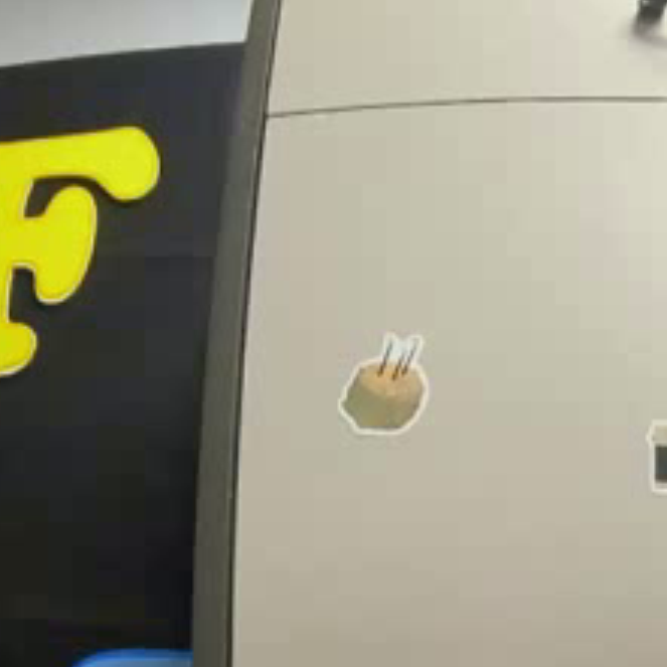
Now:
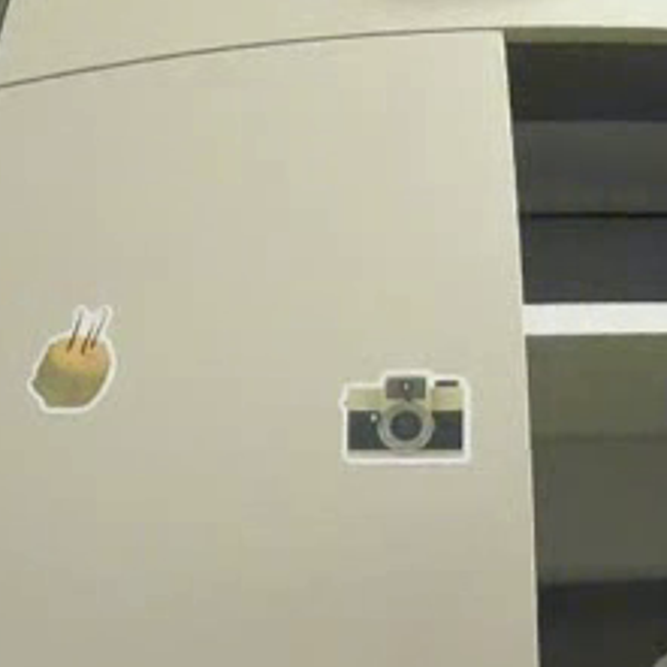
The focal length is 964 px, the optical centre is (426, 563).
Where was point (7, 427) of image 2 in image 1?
[313, 445]
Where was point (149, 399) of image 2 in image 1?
[459, 426]
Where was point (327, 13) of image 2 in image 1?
[599, 74]
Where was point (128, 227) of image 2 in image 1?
[430, 262]
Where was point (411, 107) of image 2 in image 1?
out of view
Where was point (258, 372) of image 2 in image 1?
[566, 406]
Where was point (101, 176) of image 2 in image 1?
[397, 211]
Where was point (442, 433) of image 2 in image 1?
out of view
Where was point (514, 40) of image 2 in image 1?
out of view
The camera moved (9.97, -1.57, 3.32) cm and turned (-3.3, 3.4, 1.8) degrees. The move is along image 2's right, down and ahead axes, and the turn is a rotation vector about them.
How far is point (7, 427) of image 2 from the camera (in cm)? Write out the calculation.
Same point in image 1: (313, 445)
Lens distortion: too large to triangulate
Depth by eye ≈ 37.4 cm
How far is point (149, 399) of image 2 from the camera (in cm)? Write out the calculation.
Same point in image 1: (459, 426)
Lens distortion: too large to triangulate
Depth by eye ≈ 37.3 cm
